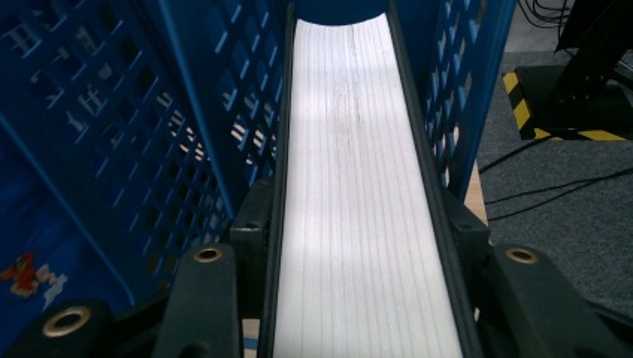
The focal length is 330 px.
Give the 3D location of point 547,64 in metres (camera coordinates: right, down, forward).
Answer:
(0.902, -0.447, 1.245)

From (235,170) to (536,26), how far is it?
5.467 feet

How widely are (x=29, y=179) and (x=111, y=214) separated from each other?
40 millimetres

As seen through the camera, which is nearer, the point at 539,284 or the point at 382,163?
the point at 539,284

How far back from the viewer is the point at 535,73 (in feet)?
3.892

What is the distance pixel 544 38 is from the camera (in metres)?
1.329

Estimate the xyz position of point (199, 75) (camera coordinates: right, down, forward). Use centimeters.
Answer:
(-3.5, -3.2, 9.8)

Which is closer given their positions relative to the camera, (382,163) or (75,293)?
(382,163)

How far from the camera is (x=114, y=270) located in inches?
6.78

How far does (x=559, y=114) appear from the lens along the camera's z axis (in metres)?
1.072

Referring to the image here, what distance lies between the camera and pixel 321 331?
0.067 meters

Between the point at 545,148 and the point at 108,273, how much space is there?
4.015 ft

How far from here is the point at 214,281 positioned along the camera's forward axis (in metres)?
0.064

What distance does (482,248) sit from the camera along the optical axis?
0.252 ft

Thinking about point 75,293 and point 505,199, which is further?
point 505,199

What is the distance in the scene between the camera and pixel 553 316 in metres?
0.055

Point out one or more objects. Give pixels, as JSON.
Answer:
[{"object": "blue mesh walls", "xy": [157, 134]}]

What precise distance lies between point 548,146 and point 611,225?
0.947 ft
